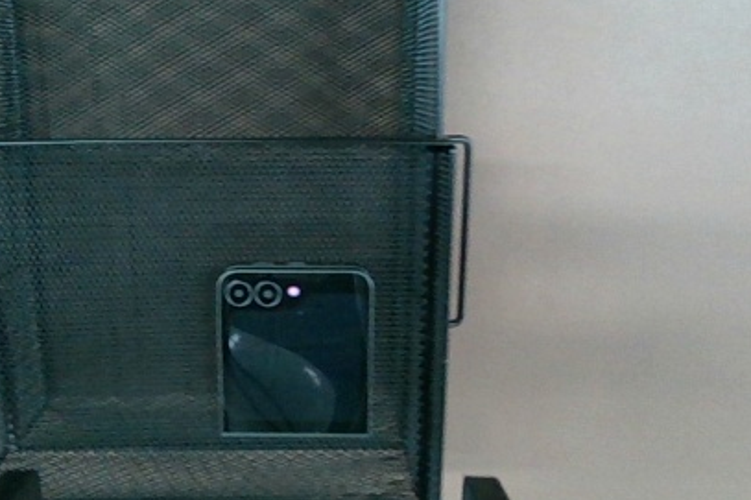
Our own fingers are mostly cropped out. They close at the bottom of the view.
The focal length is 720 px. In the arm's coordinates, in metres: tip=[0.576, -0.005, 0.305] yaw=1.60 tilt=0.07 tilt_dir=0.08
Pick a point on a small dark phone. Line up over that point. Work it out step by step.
Small dark phone: pixel (294, 323)
Going straight down, the gripper lands at: (276, 296)
Gap right in the picture ≈ 0.008 m
Gap up in the picture ≈ -0.013 m
Picture right, in the arm's axes = (cos(yaw), sin(yaw)) = (cos(1.60), sin(1.60)) = (-0.029, 1.000)
Picture up, in the arm's axes = (-sin(yaw), cos(yaw)) = (-1.000, -0.029)
Move = gap right * picture right + gap up * picture up = 0.008 * (-0.029, 1.000) + (-0.013) * (-1.000, -0.029) = (0.013, 0.008) m
Goal = tip + move = (0.576, -0.005) + (0.013, 0.008) = (0.589, 0.003) m
Distance to move = sqrt(0.013^2 + 0.008^2) = 0.015 m
Already lined up (within 0.02 m)? 0.015 < 0.02, so yes
